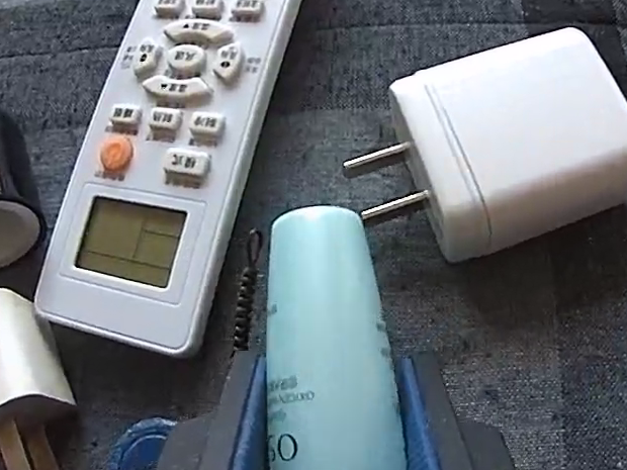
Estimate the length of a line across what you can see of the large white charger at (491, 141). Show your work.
Real span: about 4.3 cm
Endpoints: (460, 59), (528, 239)
Span in pixels = sqrt((528 - 460)^2 + (239 - 59)^2) = 192 px
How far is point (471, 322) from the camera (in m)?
0.132
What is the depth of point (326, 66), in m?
0.166
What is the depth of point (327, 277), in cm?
11.8
